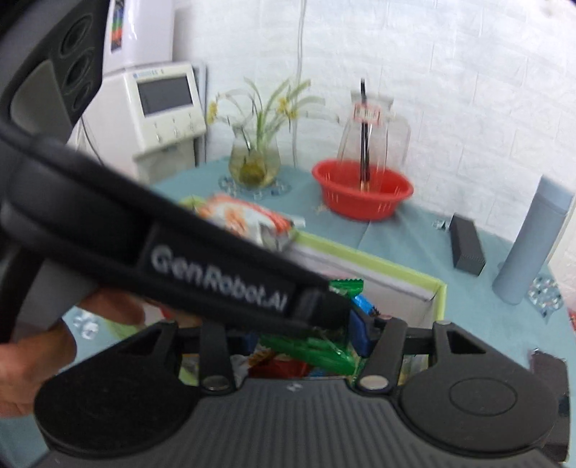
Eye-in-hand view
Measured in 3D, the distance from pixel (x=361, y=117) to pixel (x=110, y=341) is 18.8 inches.
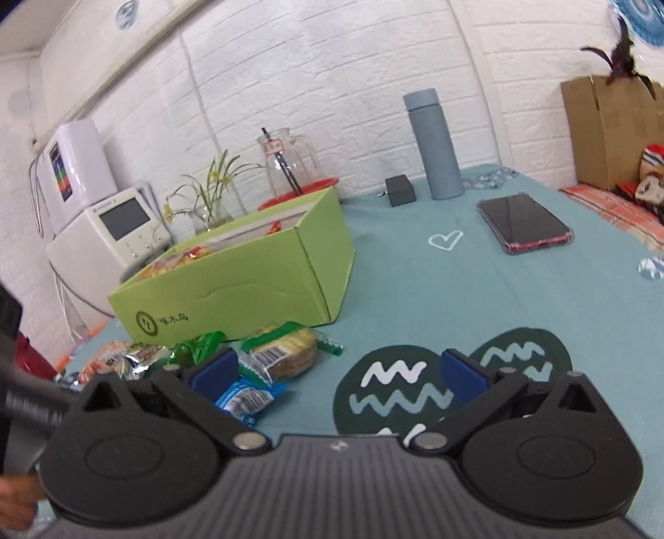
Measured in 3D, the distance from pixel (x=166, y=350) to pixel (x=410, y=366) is 10.5 inches.
